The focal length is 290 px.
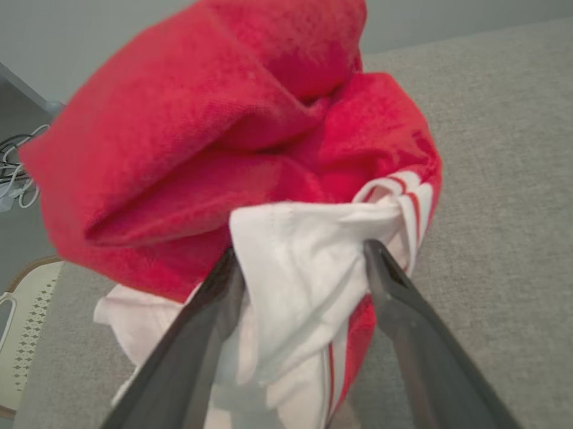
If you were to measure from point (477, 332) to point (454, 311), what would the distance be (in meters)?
0.011

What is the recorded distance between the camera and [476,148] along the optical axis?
0.147 meters

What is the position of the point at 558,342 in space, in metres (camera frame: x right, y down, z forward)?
(0.101, 0.048, 0.096)

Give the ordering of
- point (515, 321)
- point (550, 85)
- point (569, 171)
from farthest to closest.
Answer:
point (550, 85), point (569, 171), point (515, 321)

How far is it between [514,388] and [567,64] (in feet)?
0.620

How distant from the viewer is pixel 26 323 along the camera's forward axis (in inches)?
20.80

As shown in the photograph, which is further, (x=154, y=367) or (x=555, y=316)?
(x=555, y=316)

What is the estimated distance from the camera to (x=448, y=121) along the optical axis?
0.528ft

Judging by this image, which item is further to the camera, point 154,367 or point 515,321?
point 515,321

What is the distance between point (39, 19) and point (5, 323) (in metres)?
0.496

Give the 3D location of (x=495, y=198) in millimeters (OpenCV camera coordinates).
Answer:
(98, -8, 130)

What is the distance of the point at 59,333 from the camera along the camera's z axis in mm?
179

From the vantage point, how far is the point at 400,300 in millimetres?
74

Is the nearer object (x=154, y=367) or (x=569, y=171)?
(x=154, y=367)

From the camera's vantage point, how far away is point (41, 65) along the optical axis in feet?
1.644

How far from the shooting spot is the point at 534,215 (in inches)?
4.74

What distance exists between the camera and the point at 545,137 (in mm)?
138

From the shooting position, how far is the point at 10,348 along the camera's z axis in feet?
1.699

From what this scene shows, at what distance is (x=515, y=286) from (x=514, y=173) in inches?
2.28

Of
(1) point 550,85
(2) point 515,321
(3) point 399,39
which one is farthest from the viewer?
(3) point 399,39

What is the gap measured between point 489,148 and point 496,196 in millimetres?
31

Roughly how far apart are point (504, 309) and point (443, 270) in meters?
0.027

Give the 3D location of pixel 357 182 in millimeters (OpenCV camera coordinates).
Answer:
(30, -14, 123)
